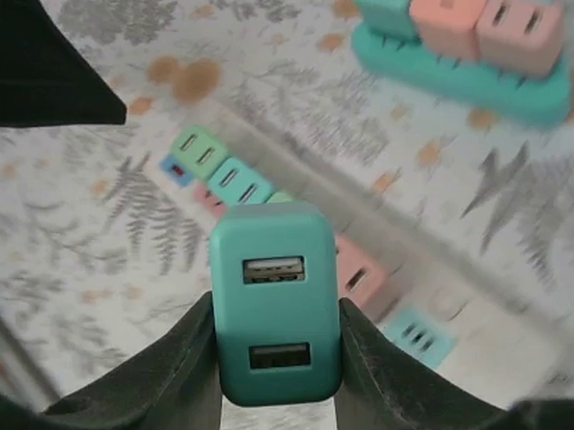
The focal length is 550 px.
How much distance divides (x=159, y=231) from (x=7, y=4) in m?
0.195

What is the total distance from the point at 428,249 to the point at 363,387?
0.273 metres

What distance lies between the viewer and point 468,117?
1.220 feet

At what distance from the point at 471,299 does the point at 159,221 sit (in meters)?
0.243

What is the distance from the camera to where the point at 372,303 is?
312 mm

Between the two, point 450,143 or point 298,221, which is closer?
point 298,221

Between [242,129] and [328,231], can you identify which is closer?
[328,231]

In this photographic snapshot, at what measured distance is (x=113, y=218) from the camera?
0.448 m

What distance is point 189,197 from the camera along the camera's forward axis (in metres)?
0.382

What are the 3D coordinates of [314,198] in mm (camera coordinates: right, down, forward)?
(18, -10, 353)

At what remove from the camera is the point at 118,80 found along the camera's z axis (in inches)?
20.18

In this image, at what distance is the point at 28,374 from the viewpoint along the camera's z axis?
0.416 meters

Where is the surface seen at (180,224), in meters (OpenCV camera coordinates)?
(-0.081, 0.007, 0.421)

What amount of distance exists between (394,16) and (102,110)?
0.186 meters

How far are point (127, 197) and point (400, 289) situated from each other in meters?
0.247

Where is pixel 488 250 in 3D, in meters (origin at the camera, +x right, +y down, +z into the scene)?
(0.122, 0.022, 0.332)

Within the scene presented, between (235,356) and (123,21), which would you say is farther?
(123,21)

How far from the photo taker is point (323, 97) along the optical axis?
42.2 centimetres

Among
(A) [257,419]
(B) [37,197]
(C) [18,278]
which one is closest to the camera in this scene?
(A) [257,419]

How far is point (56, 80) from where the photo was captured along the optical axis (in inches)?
11.97

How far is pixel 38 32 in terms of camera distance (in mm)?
289

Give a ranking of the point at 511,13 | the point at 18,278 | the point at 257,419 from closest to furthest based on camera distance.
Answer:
1. the point at 257,419
2. the point at 511,13
3. the point at 18,278

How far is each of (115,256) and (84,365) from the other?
0.085 meters
